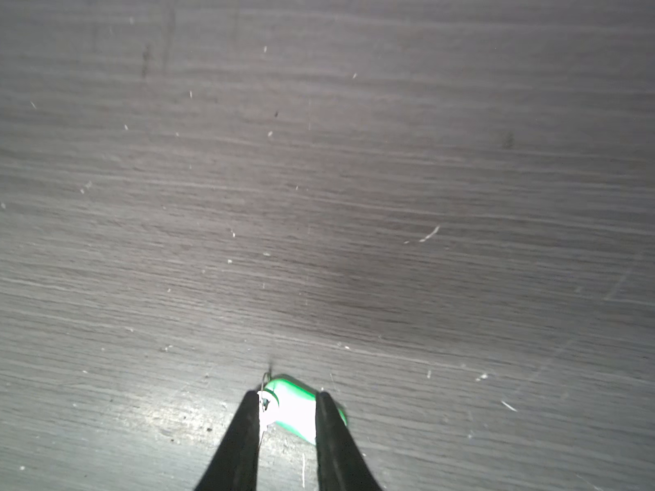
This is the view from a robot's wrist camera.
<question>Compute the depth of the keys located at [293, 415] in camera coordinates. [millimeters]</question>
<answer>146 millimeters</answer>
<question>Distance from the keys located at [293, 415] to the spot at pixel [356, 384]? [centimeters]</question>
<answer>3.7 centimeters</answer>
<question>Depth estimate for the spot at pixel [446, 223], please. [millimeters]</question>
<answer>157 millimeters</answer>
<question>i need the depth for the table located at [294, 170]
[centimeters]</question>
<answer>15.5 centimeters</answer>
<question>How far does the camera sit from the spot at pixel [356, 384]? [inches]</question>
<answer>5.9 inches</answer>
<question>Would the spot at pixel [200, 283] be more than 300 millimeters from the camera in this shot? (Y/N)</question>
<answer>N</answer>
